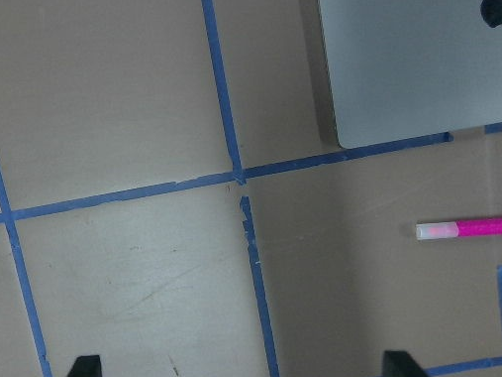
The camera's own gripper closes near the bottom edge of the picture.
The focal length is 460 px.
the pen L/R of the fingertips ... right
axial distance tip to the pen (mm) ... 284
